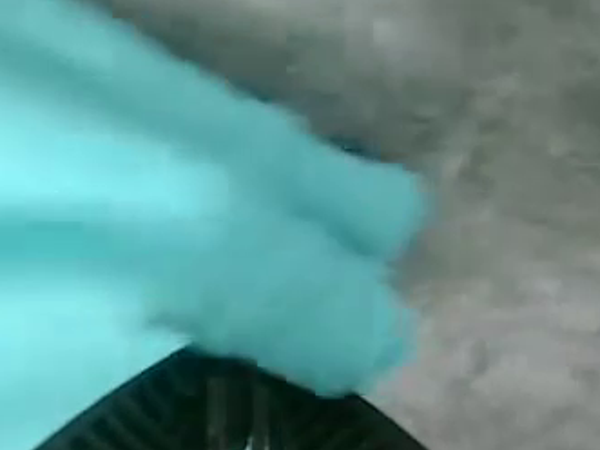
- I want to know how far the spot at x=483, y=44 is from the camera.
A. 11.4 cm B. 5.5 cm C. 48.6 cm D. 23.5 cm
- A.
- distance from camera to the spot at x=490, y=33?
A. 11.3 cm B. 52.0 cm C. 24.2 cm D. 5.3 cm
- A.
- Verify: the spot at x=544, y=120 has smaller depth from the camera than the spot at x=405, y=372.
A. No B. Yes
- B.
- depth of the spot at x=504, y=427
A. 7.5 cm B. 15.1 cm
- B.
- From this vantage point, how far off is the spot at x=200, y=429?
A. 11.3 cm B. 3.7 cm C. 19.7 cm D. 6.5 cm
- A.
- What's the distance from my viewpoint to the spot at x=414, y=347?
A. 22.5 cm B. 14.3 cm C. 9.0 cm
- B.
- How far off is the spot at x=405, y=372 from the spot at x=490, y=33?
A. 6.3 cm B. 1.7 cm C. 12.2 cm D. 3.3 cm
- A.
